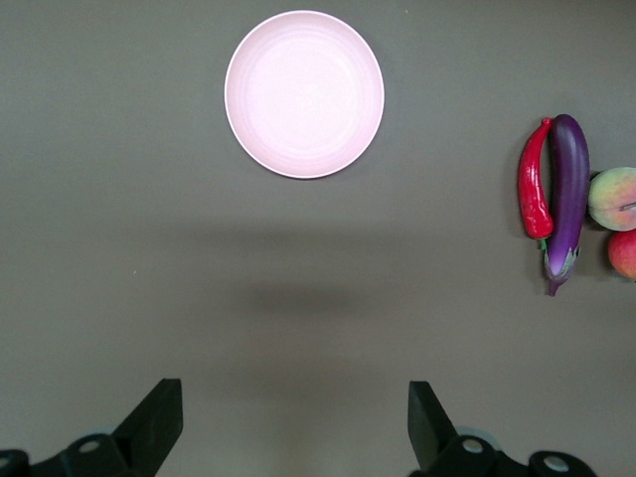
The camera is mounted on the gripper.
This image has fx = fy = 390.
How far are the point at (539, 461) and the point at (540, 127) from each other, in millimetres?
515 mm
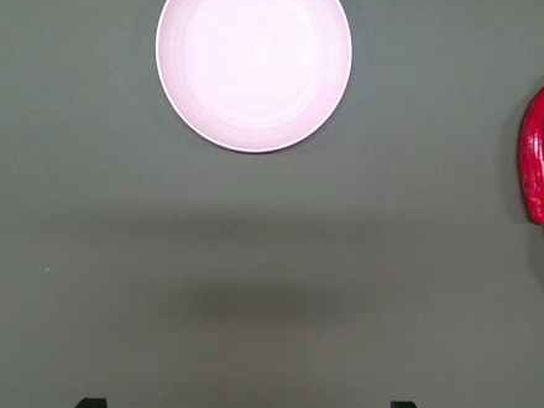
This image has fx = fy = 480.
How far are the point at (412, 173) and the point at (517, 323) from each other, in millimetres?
224 mm
